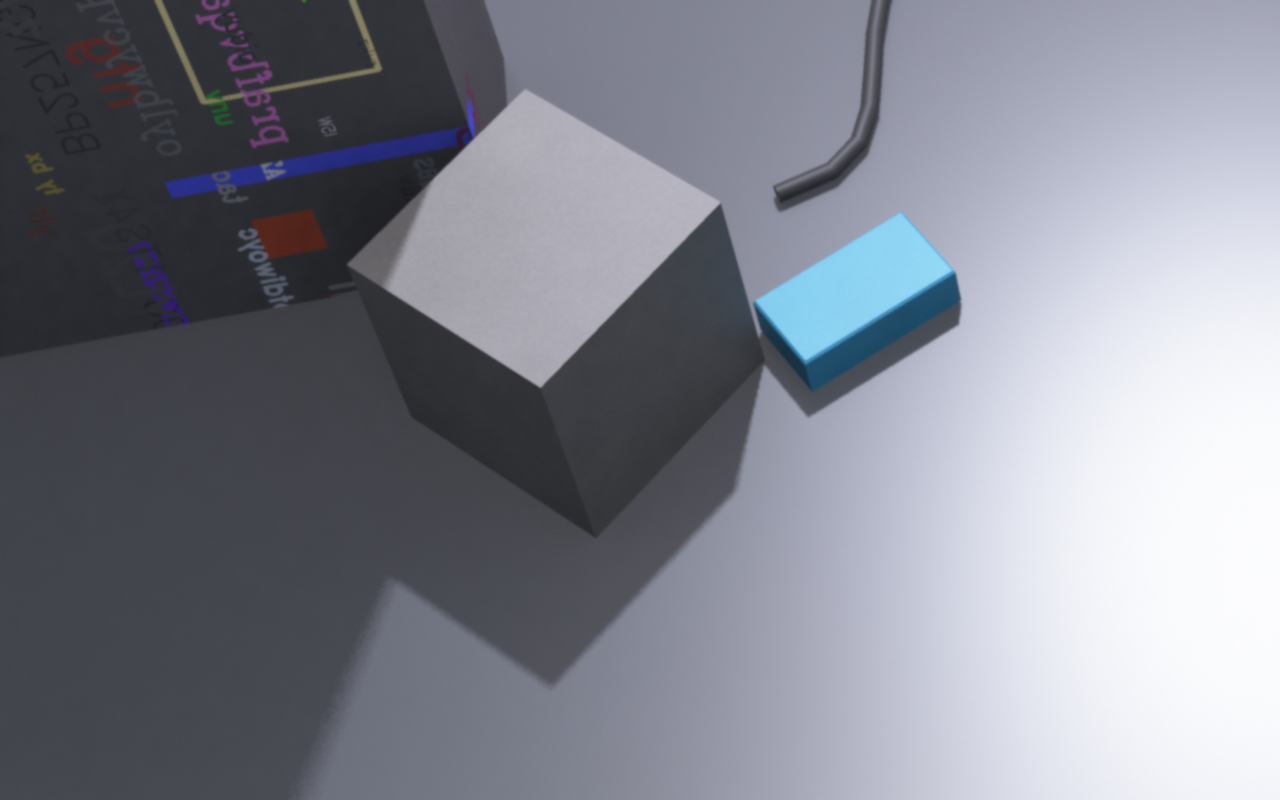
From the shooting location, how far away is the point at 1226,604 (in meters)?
0.67

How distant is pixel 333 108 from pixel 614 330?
75mm

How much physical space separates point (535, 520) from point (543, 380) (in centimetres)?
5.2

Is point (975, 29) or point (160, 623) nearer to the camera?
point (160, 623)

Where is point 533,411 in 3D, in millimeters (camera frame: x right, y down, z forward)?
(-19, 2, 674)

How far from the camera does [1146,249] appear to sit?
717 millimetres

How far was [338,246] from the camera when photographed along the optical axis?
735 millimetres

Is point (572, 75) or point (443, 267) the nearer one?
point (443, 267)

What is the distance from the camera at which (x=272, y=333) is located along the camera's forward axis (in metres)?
0.75

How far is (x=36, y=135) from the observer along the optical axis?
701 mm

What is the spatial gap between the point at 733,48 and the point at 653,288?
0.351 ft

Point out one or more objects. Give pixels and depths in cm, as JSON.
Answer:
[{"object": "cube", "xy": [560, 310], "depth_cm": 67.1}]

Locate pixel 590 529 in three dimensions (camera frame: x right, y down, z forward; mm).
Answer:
(-9, 25, 701)

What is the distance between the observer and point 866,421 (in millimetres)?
706

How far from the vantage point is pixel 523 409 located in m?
0.68

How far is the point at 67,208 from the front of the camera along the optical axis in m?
0.72

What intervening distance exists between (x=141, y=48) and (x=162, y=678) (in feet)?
0.39
